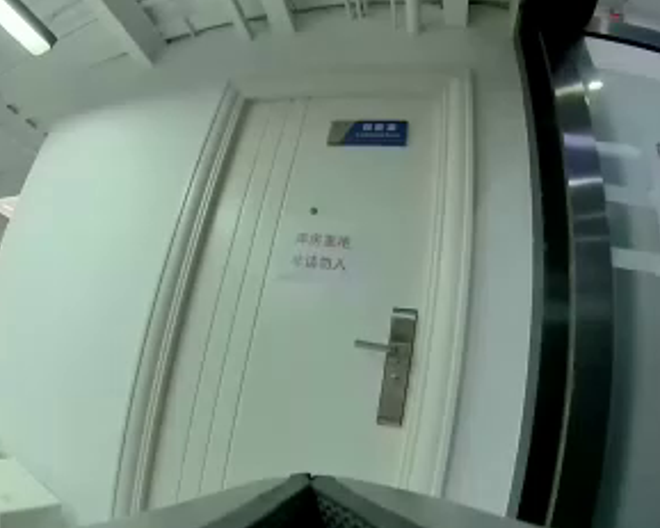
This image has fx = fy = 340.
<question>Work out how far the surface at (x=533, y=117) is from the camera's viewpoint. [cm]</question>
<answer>The camera is 110.2 cm from the surface at (x=533, y=117).</answer>
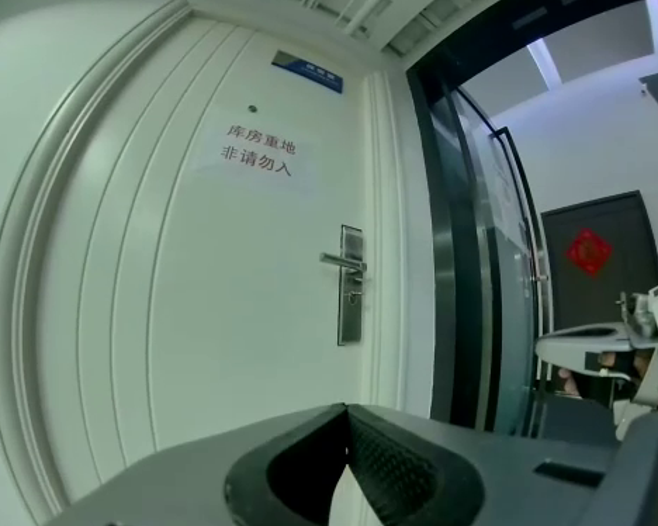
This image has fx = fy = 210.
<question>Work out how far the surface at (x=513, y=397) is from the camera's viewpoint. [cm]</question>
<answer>The camera is 65.3 cm from the surface at (x=513, y=397).</answer>
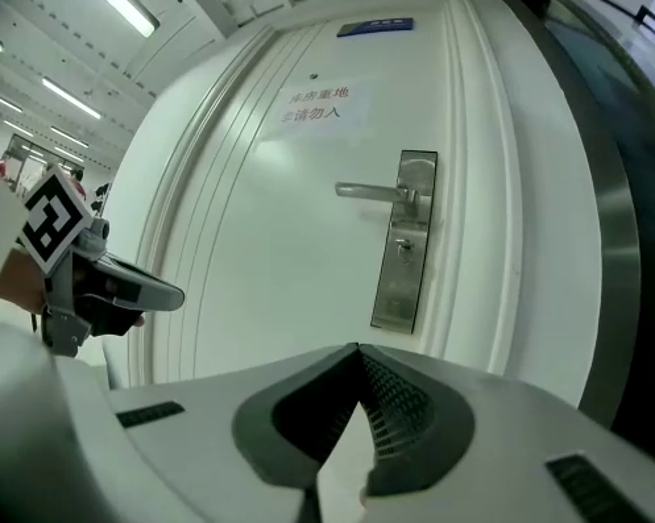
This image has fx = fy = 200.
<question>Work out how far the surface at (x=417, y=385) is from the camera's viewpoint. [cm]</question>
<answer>The camera is 6.4 cm from the surface at (x=417, y=385).</answer>
